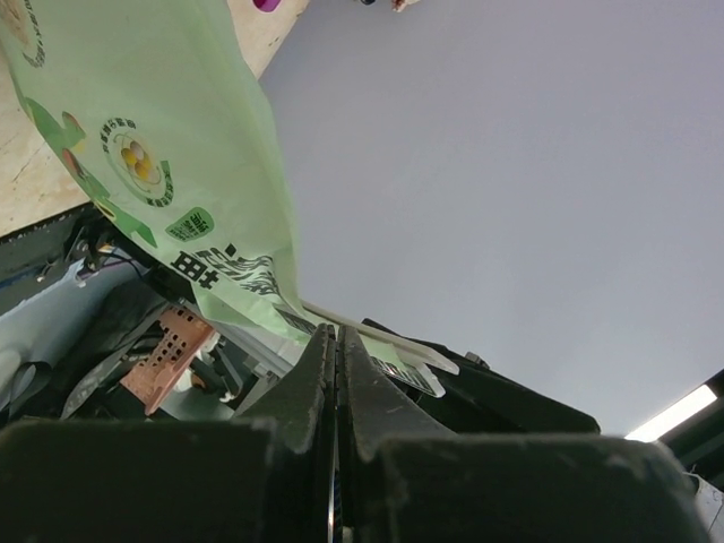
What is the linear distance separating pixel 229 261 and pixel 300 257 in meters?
0.70

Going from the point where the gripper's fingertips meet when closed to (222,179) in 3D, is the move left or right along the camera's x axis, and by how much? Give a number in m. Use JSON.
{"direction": "left", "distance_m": 0.048}

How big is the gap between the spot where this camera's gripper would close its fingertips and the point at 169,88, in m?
0.11

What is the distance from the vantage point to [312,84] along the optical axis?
2.643 feet

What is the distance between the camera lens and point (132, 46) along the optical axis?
0.556 feet

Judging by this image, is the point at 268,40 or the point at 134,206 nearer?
the point at 134,206

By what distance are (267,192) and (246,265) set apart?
0.05 m

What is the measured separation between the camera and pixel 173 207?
0.22 meters

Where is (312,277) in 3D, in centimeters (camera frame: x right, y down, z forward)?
(-9.5, 1.2, 93.3)

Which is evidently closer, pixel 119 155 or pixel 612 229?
pixel 119 155

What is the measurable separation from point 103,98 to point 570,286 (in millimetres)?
831

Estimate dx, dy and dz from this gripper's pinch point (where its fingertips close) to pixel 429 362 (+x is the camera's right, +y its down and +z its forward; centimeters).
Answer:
(4.2, 2.7, 10.5)

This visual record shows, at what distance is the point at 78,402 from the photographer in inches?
31.56

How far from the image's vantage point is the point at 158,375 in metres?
1.03

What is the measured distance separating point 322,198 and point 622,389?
0.66 metres

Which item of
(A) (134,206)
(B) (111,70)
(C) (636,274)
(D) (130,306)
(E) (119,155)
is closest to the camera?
(B) (111,70)

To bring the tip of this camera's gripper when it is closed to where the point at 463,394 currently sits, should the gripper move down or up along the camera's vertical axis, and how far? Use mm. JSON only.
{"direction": "down", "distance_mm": 44}

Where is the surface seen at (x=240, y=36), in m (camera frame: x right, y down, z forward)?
(-0.138, -0.265, 0.543)

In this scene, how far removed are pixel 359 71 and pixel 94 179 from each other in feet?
2.09

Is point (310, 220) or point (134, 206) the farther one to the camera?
point (310, 220)

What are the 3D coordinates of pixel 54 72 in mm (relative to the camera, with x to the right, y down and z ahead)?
(-131, -85, 199)

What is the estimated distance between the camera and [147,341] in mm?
928

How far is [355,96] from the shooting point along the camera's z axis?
805 millimetres

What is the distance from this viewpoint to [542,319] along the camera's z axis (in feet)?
2.95

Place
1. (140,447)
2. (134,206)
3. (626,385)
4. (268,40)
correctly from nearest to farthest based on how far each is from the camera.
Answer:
(140,447), (134,206), (268,40), (626,385)

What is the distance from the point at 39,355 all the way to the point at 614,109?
92.9 centimetres

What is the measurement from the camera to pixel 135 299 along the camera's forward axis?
0.79 metres
